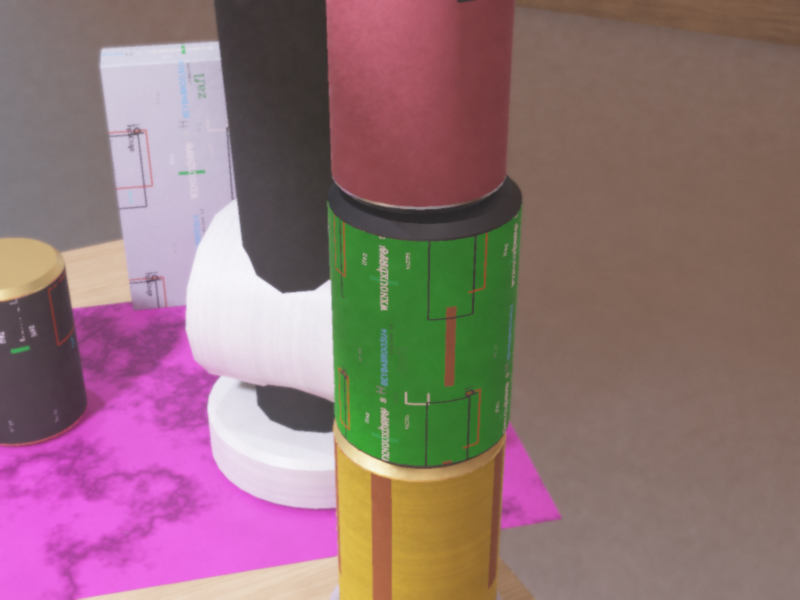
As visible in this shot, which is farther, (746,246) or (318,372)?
(746,246)

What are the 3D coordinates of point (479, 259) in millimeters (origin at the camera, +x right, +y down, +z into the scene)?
(29, -15, 424)

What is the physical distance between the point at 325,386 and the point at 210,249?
9.8 cm

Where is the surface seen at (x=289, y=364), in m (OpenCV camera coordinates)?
(-0.060, 0.035, 0.638)

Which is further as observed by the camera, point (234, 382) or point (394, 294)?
point (234, 382)

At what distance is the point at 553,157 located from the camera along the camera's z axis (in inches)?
110.42

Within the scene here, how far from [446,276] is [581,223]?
211.8 cm

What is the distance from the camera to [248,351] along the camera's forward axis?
64.3 cm

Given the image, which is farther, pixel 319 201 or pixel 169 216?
pixel 169 216

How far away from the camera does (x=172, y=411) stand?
2.461 feet

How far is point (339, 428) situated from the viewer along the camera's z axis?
485 mm

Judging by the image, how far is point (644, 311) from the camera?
2187mm

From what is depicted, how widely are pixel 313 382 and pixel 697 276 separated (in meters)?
1.780

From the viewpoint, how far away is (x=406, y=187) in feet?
1.351

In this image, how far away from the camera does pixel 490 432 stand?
47.1 centimetres

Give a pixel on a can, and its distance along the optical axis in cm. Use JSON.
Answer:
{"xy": [417, 527], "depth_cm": 48.4}

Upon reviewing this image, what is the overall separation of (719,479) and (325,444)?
4.042 feet

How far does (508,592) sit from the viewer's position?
61.2 cm
